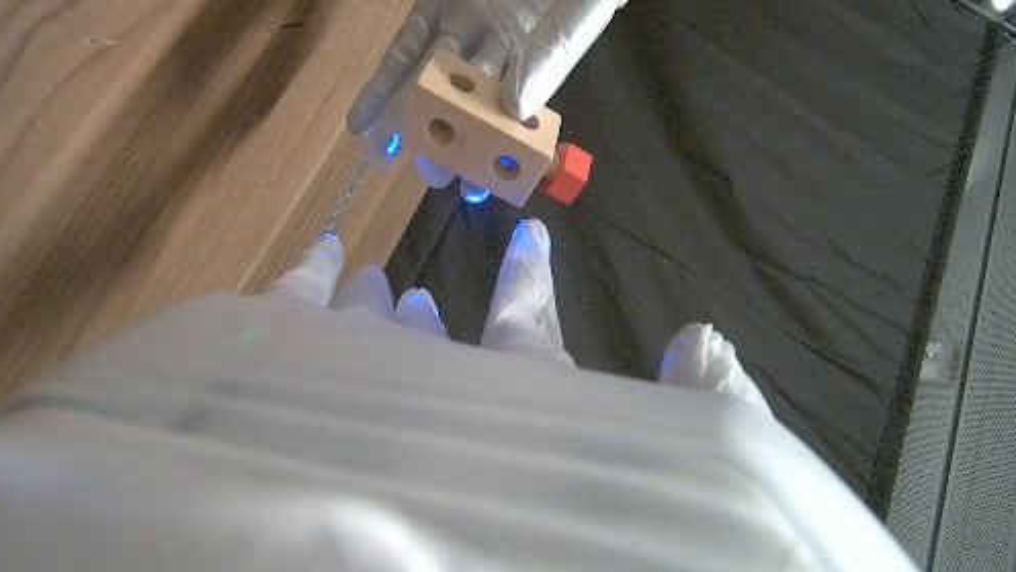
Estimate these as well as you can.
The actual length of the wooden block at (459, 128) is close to 68 mm.
